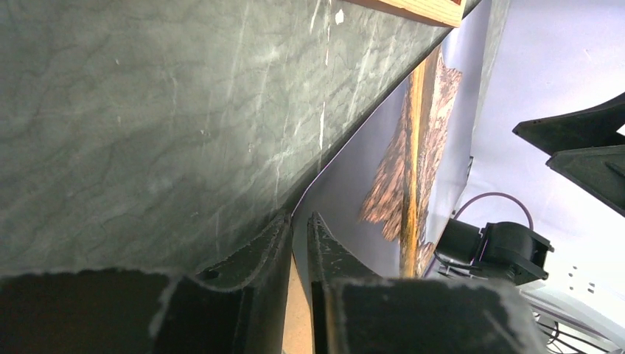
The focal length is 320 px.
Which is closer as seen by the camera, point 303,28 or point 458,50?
point 303,28

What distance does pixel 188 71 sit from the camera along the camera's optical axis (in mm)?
89

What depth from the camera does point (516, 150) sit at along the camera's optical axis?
679 mm

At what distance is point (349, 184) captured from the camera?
194 millimetres

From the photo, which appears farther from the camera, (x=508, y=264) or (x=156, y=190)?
(x=508, y=264)

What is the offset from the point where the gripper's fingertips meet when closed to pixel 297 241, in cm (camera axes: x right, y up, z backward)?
(-0.1, -1.4, -1.4)

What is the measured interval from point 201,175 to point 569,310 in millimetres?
552

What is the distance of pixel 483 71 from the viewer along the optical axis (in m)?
0.528

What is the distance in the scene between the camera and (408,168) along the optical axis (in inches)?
10.84

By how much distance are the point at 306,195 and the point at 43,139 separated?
11.0cm

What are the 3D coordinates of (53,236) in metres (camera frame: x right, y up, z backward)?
(-0.060, -0.013, -0.073)

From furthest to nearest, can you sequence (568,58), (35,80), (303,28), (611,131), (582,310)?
(568,58)
(582,310)
(611,131)
(303,28)
(35,80)

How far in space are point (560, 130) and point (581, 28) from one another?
0.395 metres

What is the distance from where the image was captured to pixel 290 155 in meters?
0.141

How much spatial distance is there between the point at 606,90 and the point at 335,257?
28.66 inches

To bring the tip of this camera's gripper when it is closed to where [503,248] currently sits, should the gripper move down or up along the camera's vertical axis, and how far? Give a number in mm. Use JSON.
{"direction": "down", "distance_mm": 82}

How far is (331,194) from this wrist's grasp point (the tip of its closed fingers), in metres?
0.036

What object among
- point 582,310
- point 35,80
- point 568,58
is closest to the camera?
point 35,80

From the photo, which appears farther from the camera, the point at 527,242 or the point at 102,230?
the point at 527,242

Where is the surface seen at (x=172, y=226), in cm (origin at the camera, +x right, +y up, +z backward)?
(-4.4, -1.5, -10.0)

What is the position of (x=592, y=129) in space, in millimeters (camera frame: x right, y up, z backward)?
(277, 49, -310)

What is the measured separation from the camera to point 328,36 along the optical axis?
13.8cm

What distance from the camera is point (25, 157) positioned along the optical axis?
6.5 centimetres

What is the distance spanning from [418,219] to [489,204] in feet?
1.639

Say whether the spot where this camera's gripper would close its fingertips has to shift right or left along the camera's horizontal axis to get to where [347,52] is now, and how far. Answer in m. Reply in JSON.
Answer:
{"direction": "right", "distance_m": 0.024}

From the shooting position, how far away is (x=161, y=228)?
0.097m

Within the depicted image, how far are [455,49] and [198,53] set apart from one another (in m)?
0.281
